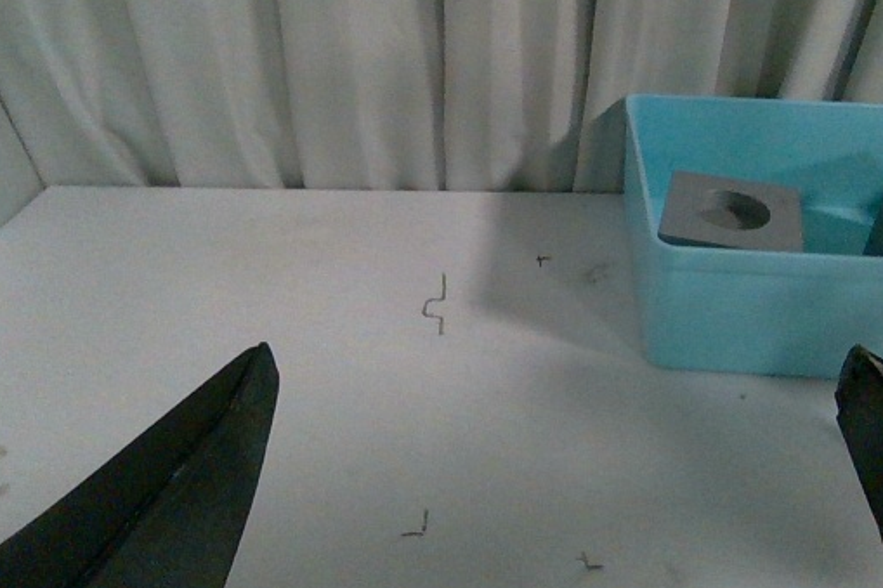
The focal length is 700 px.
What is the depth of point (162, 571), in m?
0.072
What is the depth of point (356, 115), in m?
0.610
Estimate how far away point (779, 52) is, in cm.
58.5
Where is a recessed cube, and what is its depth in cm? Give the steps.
Position in the image: (713, 210)
Endpoints: (667, 206), (800, 217)
Apparent size = sqrt((800 - 667)**2 + (217 - 206)**2) = 133 px
Actual size ~ 8.8 cm
Distance from the camera = focal length * actual size / apparent size = 700 * 8.8 / 133 = 46.3 cm
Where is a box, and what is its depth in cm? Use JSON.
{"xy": [748, 311], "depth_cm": 42.2}
